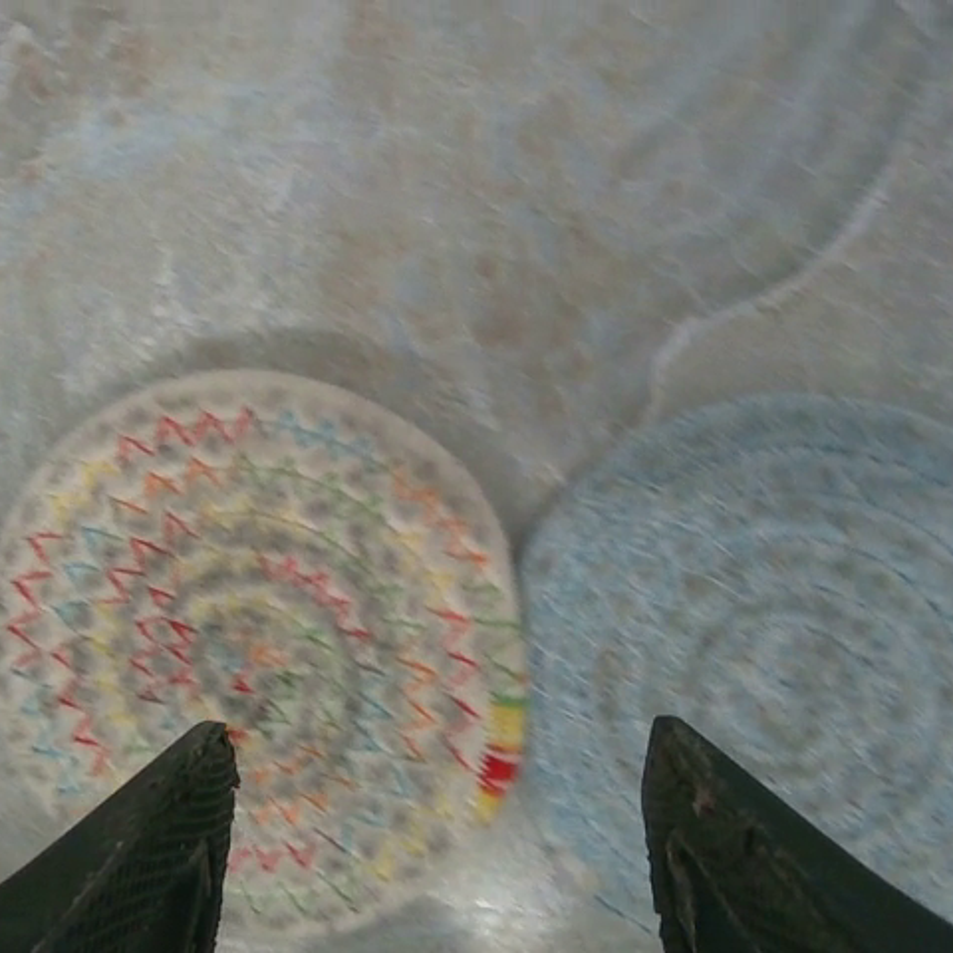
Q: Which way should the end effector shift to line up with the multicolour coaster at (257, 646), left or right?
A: Left.
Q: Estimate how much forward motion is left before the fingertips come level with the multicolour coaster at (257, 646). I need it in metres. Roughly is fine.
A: 0.04 metres.
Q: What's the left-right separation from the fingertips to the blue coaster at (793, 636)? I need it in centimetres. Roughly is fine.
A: Right 6 centimetres.
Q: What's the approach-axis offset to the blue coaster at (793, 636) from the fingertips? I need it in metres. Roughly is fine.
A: 0.04 metres.
